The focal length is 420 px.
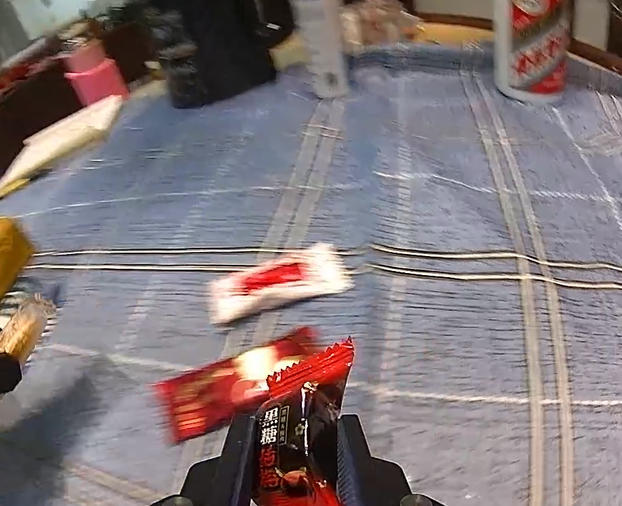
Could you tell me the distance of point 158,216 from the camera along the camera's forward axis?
319 millimetres

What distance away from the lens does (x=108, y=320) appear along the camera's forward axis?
245 mm

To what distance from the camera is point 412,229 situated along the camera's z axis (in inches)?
9.88

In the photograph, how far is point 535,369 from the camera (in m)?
0.171

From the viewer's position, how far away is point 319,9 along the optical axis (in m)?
0.354

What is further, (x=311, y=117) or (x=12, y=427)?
(x=311, y=117)

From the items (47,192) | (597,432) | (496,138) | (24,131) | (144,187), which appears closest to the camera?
(597,432)

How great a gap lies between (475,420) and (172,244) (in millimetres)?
226

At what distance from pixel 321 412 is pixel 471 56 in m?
0.436

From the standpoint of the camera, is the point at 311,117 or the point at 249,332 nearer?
the point at 249,332

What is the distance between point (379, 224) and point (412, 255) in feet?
0.109

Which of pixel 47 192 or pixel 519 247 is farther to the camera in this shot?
pixel 47 192

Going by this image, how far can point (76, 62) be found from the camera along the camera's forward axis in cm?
60.3

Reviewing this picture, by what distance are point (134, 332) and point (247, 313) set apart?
7.4 cm

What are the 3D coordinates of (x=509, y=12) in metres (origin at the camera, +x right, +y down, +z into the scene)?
(0.184, -0.233, 0.314)

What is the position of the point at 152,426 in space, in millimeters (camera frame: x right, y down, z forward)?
(-79, 84, 184)

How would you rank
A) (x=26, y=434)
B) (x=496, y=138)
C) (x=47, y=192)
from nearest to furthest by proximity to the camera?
(x=26, y=434) → (x=496, y=138) → (x=47, y=192)

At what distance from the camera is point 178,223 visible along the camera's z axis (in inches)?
12.02

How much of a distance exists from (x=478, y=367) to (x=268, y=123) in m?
0.309

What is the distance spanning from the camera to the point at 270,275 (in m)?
0.232

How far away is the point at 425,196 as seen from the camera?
0.272m

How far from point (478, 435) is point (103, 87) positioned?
30.19 inches

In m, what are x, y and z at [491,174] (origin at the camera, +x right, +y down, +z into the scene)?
(0.130, -0.060, 0.280)
